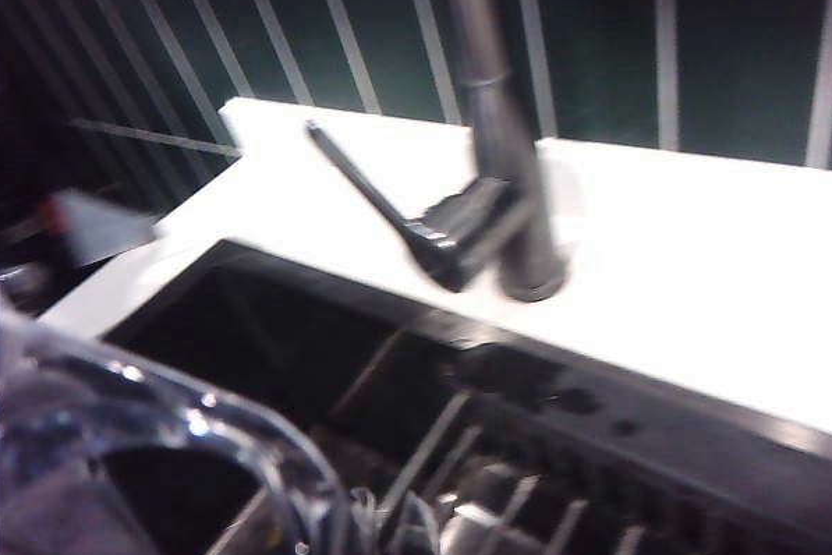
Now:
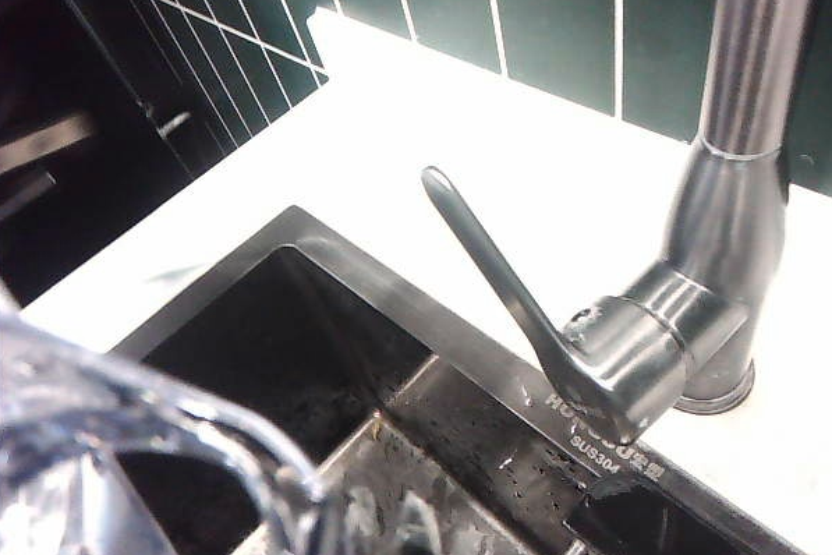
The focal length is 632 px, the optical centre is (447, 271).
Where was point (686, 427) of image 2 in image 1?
[527, 312]
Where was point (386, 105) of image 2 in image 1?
[296, 162]
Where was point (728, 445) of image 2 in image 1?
[555, 315]
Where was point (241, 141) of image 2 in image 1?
hidden
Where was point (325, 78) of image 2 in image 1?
[240, 156]
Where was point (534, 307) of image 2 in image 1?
[385, 205]
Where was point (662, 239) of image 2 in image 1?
[470, 160]
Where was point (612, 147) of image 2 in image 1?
[457, 147]
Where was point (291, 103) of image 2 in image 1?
hidden
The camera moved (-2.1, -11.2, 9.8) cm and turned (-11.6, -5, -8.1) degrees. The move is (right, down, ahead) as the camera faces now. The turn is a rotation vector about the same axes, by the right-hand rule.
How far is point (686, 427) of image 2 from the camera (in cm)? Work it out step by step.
In image 1: (527, 312)
Lens distortion: small
Without the rotation = (527, 312) rotated by (11.6, 5, 8.1) degrees = (587, 199)
Disparity in y = 199 - 427 = -228 px
Pixels from centre = 199 - 271 = -72 px
Depth = (focal length · move down - pixels from centre · move ahead) / disparity = (632 · (-11.2) - (-72) · 9.8) / (-228) = (-7078.4 - (-705.6)) / (-228) = -6372.8 / (-228) = 28.0 cm
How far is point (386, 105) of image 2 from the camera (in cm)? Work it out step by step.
In image 1: (296, 162)
Lens distortion: small
Without the rotation = (296, 162) rotated by (11.6, 5, 8.1) degrees = (373, 9)
Disparity in y = 9 - 105 = -96 px
Pixels from centre = 9 - 271 = -262 px
Depth = (focal length · move down - pixels from centre · move ahead) / disparity = (632 · (-11.2) - (-262) · 9.8) / (-96) = (-7078.4 - (-2567.6)) / (-96) = -4510.8 / (-96) = 47.0 cm
